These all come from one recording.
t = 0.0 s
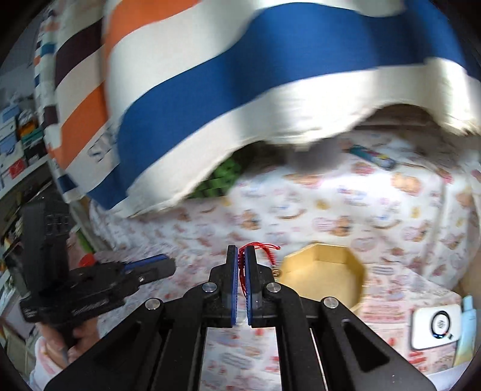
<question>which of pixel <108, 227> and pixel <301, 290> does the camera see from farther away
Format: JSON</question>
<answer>{"result": "pixel <108, 227>"}</answer>
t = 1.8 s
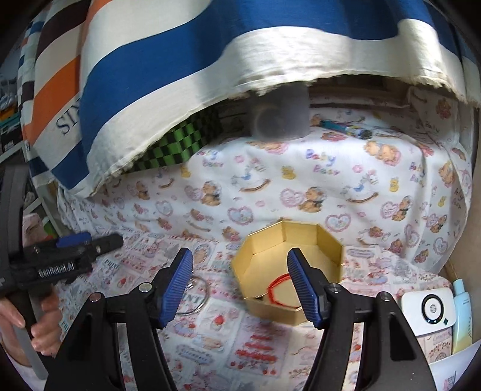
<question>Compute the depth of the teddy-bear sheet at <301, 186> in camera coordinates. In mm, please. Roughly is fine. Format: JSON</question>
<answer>{"result_mm": 206}</answer>
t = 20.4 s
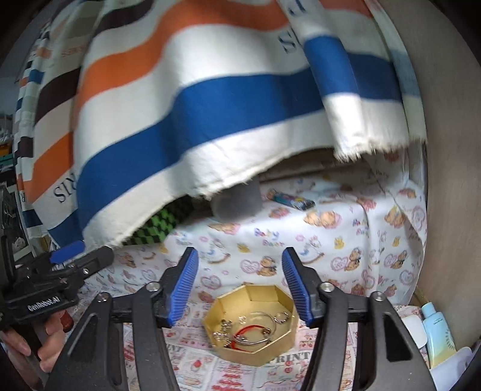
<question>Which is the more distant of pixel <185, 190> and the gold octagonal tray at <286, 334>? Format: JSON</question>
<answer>{"result": "pixel <185, 190>"}</answer>
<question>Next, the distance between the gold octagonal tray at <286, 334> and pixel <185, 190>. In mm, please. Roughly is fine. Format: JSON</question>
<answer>{"result_mm": 215}</answer>
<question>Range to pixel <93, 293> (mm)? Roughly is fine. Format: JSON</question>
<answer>{"result_mm": 359}</answer>
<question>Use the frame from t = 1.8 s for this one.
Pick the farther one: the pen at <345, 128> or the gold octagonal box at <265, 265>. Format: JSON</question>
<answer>{"result": "gold octagonal box"}</answer>
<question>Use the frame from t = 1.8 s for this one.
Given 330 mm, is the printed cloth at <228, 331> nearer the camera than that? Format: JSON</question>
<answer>{"result": true}</answer>
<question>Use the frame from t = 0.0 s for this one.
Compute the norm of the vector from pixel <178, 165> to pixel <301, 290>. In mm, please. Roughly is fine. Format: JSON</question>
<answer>{"result_mm": 225}</answer>
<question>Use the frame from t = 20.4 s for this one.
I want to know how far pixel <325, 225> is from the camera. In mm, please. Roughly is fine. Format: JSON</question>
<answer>{"result_mm": 214}</answer>
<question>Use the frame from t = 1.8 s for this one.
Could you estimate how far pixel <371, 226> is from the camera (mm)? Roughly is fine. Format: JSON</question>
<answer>{"result_mm": 199}</answer>
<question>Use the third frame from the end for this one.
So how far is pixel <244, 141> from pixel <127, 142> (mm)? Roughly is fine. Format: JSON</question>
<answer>{"result_mm": 132}</answer>
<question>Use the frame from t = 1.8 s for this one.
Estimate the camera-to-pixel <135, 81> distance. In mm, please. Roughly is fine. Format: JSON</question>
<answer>{"result_mm": 126}</answer>
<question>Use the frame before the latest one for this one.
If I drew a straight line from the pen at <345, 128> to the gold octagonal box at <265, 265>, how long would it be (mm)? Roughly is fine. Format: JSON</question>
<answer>{"result_mm": 199}</answer>
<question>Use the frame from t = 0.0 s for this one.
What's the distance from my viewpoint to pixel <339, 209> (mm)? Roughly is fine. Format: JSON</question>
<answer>{"result_mm": 202}</answer>
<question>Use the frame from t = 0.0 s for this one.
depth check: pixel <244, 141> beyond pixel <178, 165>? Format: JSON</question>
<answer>{"result": true}</answer>
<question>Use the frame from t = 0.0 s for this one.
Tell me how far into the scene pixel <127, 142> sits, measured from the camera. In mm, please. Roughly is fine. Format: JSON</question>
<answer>{"result_mm": 163}</answer>
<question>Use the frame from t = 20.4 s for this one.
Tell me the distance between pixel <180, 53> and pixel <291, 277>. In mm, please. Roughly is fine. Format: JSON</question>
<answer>{"result_mm": 226}</answer>
